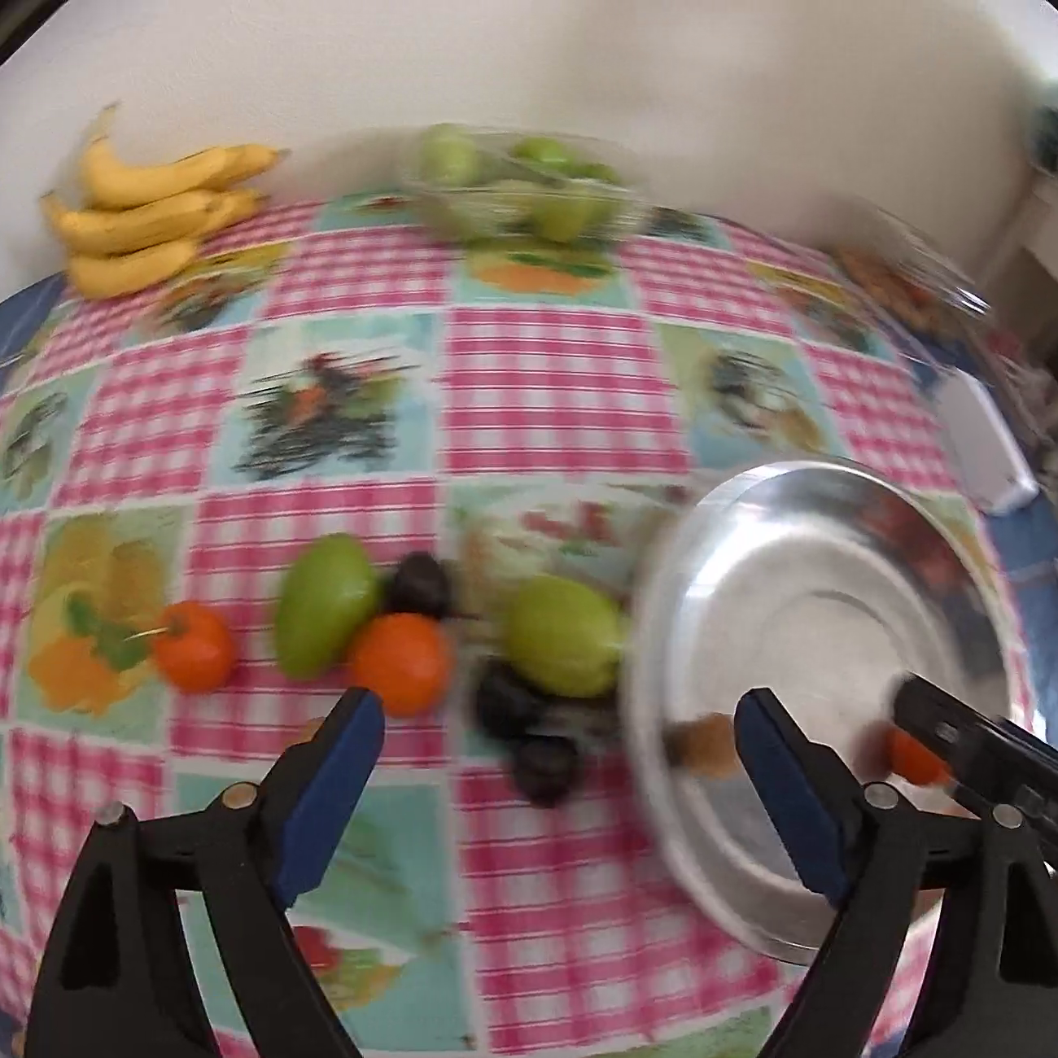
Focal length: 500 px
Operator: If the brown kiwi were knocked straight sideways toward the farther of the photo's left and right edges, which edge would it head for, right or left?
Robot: left
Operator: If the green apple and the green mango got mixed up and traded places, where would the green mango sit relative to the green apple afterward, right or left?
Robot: right
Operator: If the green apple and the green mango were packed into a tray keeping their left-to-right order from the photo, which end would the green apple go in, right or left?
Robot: right
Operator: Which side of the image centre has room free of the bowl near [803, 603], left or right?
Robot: left
